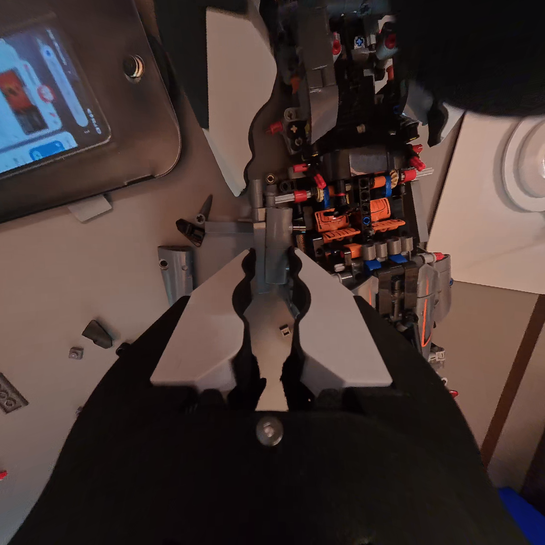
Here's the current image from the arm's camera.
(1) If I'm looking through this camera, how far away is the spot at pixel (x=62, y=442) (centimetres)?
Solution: It's roughly 19.2 cm from the lens.
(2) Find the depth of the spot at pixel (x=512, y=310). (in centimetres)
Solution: 23.1 cm.
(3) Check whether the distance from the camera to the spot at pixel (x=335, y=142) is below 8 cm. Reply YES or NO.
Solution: NO
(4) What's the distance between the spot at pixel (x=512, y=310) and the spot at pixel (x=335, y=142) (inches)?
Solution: About 10.0 in, straight-line.
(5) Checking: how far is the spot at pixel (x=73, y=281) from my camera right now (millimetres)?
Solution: Its depth is about 169 mm.
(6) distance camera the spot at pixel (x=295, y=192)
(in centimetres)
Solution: That's 15.1 cm.
